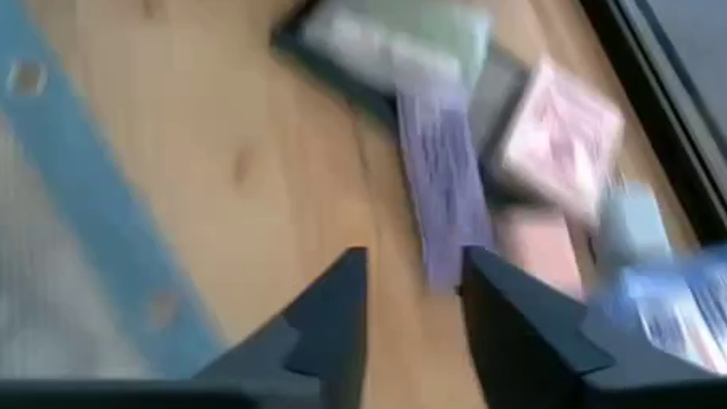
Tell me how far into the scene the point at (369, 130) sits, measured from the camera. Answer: About 28.5 cm.
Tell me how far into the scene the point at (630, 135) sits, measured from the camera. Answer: About 35.7 cm.
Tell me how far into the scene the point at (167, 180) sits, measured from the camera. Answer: About 23.6 cm.
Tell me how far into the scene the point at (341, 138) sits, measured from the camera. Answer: About 27.7 cm.
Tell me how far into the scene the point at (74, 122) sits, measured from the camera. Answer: About 23.1 cm.
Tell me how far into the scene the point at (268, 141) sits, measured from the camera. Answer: About 26.1 cm.
